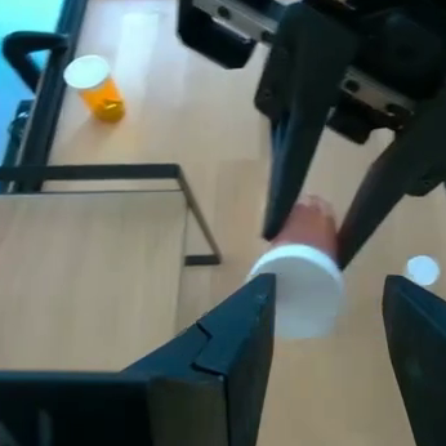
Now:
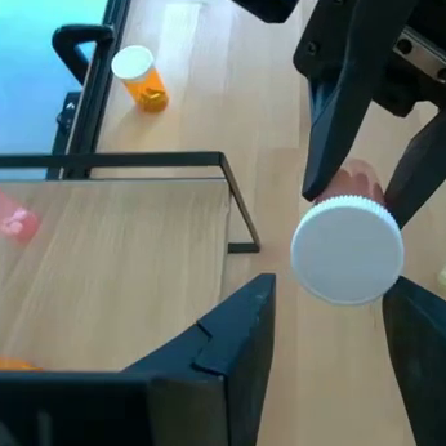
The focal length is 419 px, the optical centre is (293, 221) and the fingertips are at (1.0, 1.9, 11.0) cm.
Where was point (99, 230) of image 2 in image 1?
[50, 245]
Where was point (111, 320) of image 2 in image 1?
[63, 337]
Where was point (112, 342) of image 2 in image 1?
[68, 356]
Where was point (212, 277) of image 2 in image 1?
[168, 292]
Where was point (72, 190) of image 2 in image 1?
[20, 204]
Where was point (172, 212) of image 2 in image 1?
[127, 225]
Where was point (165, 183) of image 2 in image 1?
[120, 196]
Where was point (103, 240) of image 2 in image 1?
[54, 256]
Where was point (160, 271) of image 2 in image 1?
[114, 286]
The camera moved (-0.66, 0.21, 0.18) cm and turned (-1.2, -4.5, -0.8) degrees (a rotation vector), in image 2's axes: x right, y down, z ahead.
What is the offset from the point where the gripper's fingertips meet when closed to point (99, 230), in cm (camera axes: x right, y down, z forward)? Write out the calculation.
Same point in image 1: (50, 245)
Lens distortion: small
With the camera's turn undone = (50, 245) rotated by (1.2, 4.5, 0.8) degrees = (92, 232)
Parallax in x = 92 - 99 = -7 px, too small to triangulate
Depth by eye: about 29.4 cm
Right of the camera = (x - centre x) * depth / focal length = (99 - 293) * 29.4 / 419 = -13.6 cm
Down from the camera = (y - centre y) * depth / focal length = (230 - 221) * 29.4 / 419 = 0.6 cm
Offset = (right, down, depth) - fingertips = (-13.6, 0.6, 29.4) - (1.0, 1.9, 11.0) = (-14.6, -1.3, 18.4) cm
If I closed now, would that point be between the fingertips? no
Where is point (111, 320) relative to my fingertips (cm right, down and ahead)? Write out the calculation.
Same point in image 1: (63, 337)
Lens distortion: small
With the camera's turn undone = (63, 337) rotated by (1.2, 4.5, 0.8) degrees = (104, 320)
Parallax in x = 104 - 111 = -7 px, too small to triangulate
Depth by eye: about 27.2 cm
Right of the camera = (x - centre x) * depth / focal length = (111 - 293) * 27.2 / 419 = -11.8 cm
Down from the camera = (y - centre y) * depth / focal length = (320 - 221) * 27.2 / 419 = 6.4 cm
Offset = (right, down, depth) - fingertips = (-11.8, 6.4, 27.2) - (1.0, 1.9, 11.0) = (-12.8, 4.5, 16.2) cm
If I closed now, would that point be between the fingertips? no
